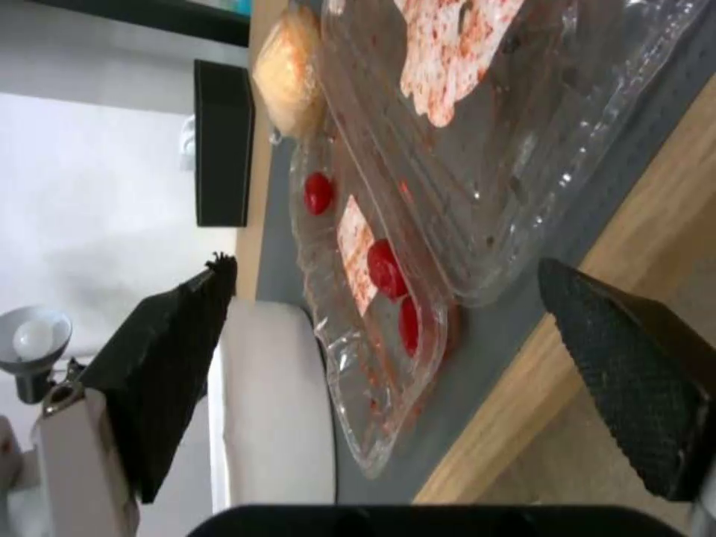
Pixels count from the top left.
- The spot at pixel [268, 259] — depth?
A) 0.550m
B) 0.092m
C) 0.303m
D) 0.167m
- A)
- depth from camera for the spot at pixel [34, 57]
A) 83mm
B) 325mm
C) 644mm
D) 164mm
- C)
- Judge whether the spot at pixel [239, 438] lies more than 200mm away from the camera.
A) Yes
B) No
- A)
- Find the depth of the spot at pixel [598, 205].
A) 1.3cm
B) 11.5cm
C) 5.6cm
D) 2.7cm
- B)
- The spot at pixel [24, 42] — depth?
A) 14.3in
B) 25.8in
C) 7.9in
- B)
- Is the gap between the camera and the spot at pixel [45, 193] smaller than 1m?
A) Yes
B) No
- A)
